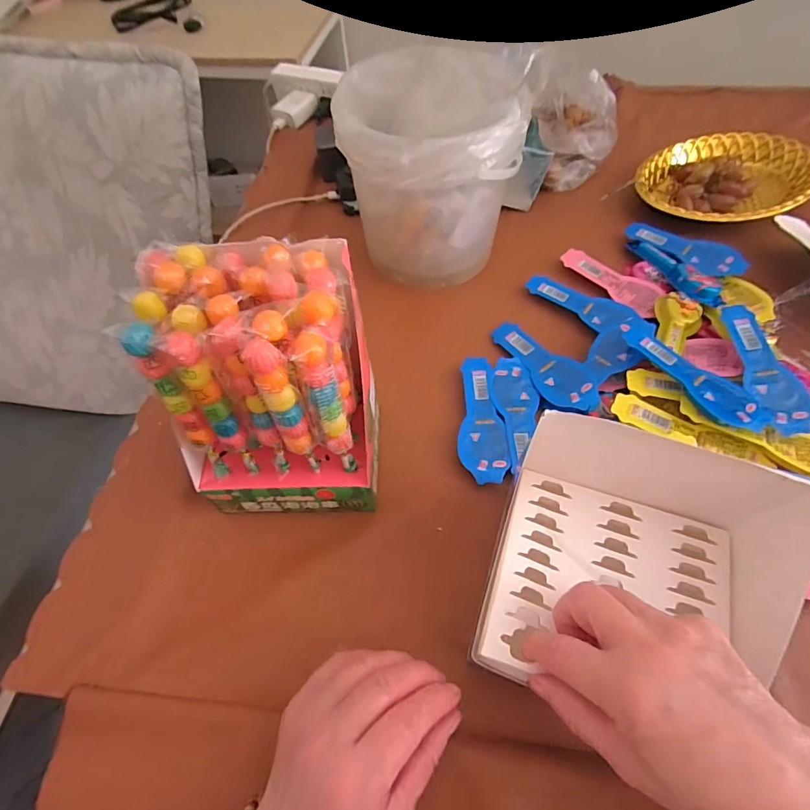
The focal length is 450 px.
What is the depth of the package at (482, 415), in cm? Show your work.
Edges: (468, 357), (489, 484)
Real size ≈ 11.5 cm
Apparent size = √((489 − 468)² + (484 − 357)²) = 129 px
Distance from the camera = focal length × real size / apparent size = 450 × 11.5 / 129 = 40.1 cm
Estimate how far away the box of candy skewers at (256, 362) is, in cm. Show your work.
Edges: (251, 240), (251, 512)
Real size ≈ 19.0 cm
Apparent size = 512 − 240 = 272 px
Distance from the camera = focal length × real size / apparent size = 450 × 19.0 / 272 = 31.4 cm
